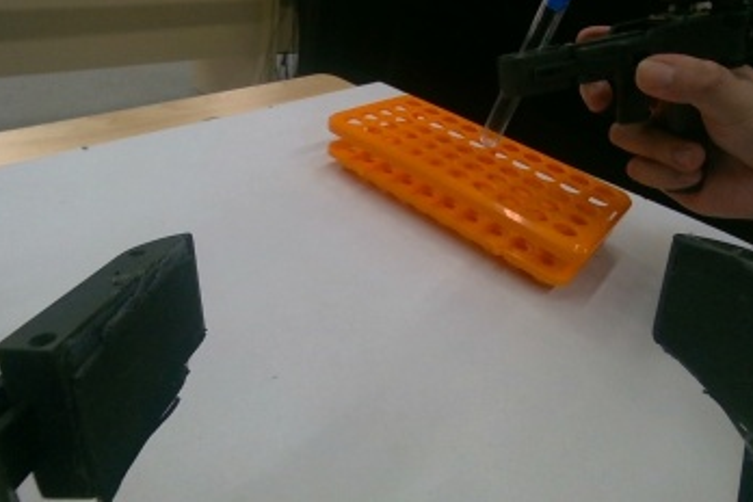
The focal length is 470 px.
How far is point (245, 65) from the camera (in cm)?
181.7
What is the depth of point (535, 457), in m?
0.24
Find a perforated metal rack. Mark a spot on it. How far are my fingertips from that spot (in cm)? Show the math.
Where the fingertips would meet: at (420, 250), depth ~ 11.2 cm
Perforated metal rack: at (518, 202), depth ~ 34.9 cm
Ahead = object depth - fingertip depth = 34.9 - 11.2 = 23.7 cm
Right of the fingertips ~ 9.4 cm
Down from the fingertips ~ -3.2 cm
Straight-line distance = sqrt(ahead**2 + right**2 + down**2) = sqrt(23.7**2 + 9.4**2 + (-3.2)**2) = 25.7 cm
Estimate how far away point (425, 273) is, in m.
0.34
